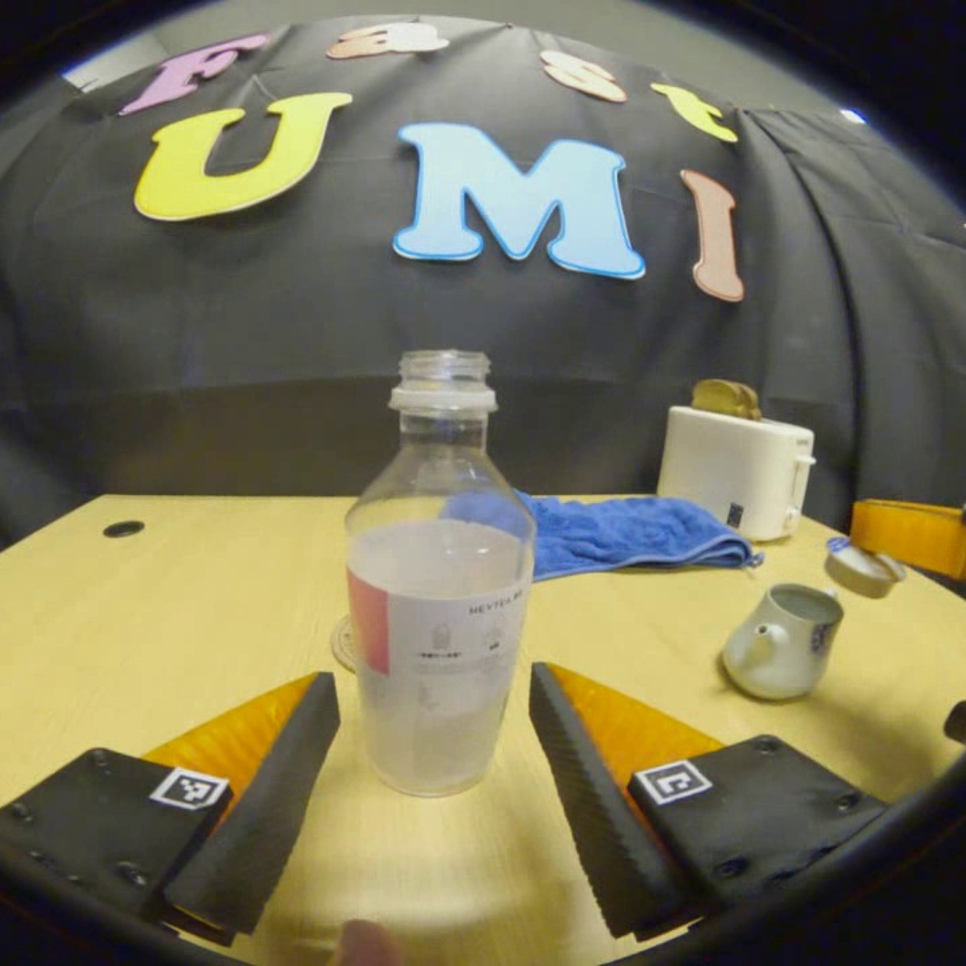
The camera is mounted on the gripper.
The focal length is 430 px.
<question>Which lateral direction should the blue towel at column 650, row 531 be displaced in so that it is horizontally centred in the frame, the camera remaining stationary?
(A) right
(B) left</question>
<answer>B</answer>
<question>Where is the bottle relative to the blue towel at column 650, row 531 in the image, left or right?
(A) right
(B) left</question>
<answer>B</answer>
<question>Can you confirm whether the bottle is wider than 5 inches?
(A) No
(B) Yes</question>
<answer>A</answer>
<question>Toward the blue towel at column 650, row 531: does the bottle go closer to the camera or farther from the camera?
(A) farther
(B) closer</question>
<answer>A</answer>
